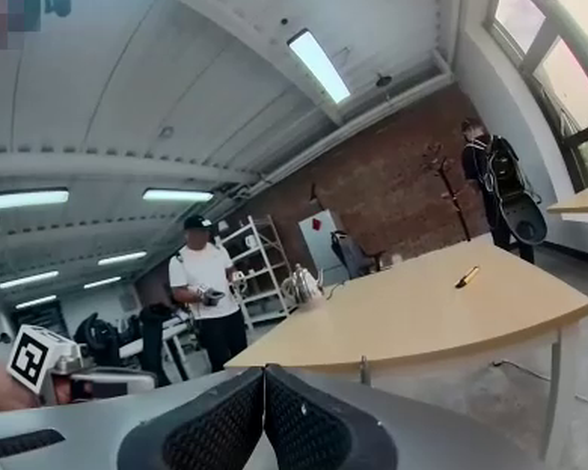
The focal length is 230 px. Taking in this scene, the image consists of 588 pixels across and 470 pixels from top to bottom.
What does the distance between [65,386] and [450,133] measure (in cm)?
393.5

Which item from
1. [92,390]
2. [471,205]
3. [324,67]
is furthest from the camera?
[471,205]

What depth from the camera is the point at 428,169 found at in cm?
294.9

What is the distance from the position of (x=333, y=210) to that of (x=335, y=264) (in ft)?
3.125

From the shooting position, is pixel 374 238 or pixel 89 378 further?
pixel 374 238

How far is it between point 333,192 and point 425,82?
2.031 m

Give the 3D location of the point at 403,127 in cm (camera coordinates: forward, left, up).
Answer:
(305.3, -156.5, 153.2)

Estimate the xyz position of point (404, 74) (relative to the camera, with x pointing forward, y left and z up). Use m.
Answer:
(2.784, -1.577, 2.226)

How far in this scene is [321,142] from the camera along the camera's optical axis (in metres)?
3.292

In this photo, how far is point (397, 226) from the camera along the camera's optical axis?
317.1 centimetres

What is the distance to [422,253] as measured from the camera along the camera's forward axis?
3.039m

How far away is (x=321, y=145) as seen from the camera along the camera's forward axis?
3.327 meters

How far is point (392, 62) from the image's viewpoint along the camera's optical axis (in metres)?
2.511

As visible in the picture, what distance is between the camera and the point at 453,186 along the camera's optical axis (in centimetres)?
286.2

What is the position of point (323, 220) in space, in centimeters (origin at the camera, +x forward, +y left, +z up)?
(302.0, -38.5, 18.9)

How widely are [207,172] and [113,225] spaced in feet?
6.011

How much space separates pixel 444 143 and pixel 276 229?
2845 millimetres

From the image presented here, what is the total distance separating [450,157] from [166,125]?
11.476 feet

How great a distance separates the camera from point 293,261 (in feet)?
12.592

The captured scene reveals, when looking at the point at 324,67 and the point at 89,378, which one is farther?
the point at 324,67

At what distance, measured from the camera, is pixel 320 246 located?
304.4 centimetres

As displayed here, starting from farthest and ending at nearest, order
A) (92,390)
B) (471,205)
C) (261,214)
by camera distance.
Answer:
(261,214) > (471,205) > (92,390)
